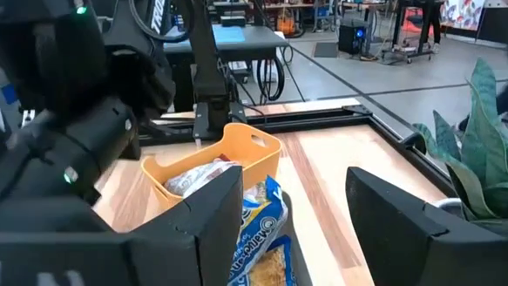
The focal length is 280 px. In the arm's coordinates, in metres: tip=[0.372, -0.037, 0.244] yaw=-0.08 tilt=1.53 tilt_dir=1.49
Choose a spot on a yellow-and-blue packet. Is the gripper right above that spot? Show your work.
Yellow-and-blue packet: pixel (260, 225)
Spot straight below the gripper: below the picture
Error right in the picture ≈ -0.020 m
Error up in the picture ≈ 0.118 m
Picture right, in the arm's axes = (cos(yaw), sin(yaw)) = (cos(-0.08), sin(-0.08)) = (0.997, -0.080)
Picture up, in the arm's axes = (-sin(yaw), cos(yaw)) = (0.080, 0.997)
Move = error right × picture right + error up × picture up = -0.020 × (0.997, -0.080) + 0.118 × (0.080, 0.997) = (-0.010, 0.119) m
New position = tip + move = (0.372, -0.037) + (-0.010, 0.119) = (0.362, 0.082) m
Length of the move = √((-0.010)² + 0.119²) = 0.119 m
Lined up (within 0.02 m)? 0.119 ≥ 0.02, so no
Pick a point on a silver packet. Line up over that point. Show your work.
Silver packet: pixel (199, 174)
Spot straight below the gripper: below the picture
Error right in the picture ≈ -0.129 m
Error up in the picture ≈ 0.309 m
Picture right, in the arm's axes = (cos(yaw), sin(yaw)) = (cos(-0.08), sin(-0.08)) = (0.997, -0.080)
Picture up, in the arm's axes = (-sin(yaw), cos(yaw)) = (0.080, 0.997)
Move = error right × picture right + error up × picture up = -0.129 × (0.997, -0.080) + 0.309 × (0.080, 0.997) = (-0.104, 0.318) m
New position = tip + move = (0.372, -0.037) + (-0.104, 0.318) = (0.268, 0.281) m
Length of the move = √((-0.104)² + 0.318²) = 0.335 m
Lined up already (within 0.02 m)? 0.335 ≥ 0.02, so no
